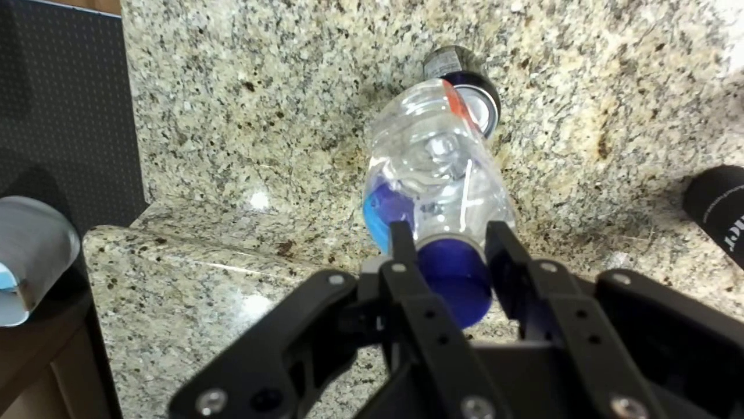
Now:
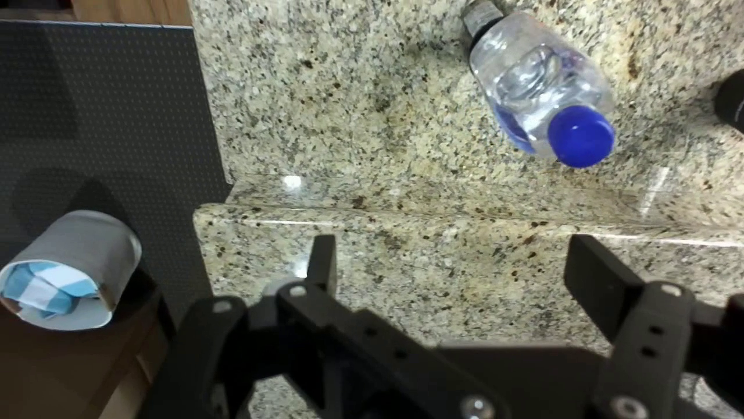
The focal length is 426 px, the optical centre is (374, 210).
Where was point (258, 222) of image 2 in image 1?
[159, 256]
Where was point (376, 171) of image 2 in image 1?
[314, 215]
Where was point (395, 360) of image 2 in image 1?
on the gripper
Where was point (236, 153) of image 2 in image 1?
[158, 171]
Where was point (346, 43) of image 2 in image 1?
[294, 70]
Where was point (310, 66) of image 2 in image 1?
[252, 89]
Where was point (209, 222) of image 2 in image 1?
[100, 248]
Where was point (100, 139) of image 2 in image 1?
[52, 125]
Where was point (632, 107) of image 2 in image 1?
[598, 188]
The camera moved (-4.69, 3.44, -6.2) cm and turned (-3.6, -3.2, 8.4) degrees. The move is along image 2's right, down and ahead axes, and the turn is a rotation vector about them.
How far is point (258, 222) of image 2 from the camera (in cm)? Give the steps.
Same point in image 1: (159, 256)
Lens distortion: small
Without the rotation = (159, 256) rotated by (3.6, 3.2, -8.4) degrees = (196, 256)
Disparity in x = 196 - 258 = -62 px
Pixels from centre = 196 - 374 = -178 px
Depth = (focal length * move right - pixels from centre * move ahead) / disparity = (426 * (-4.69) - (-178) * (-6.2)) / (-62) = (-1997.94 - 1103.6) / (-62) = -3101.54 / (-62) = 50.0 cm
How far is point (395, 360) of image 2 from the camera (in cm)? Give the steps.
Same point in image 1: it moves with the camera, so can't triangulate
Estimated depth: about 8.3 cm
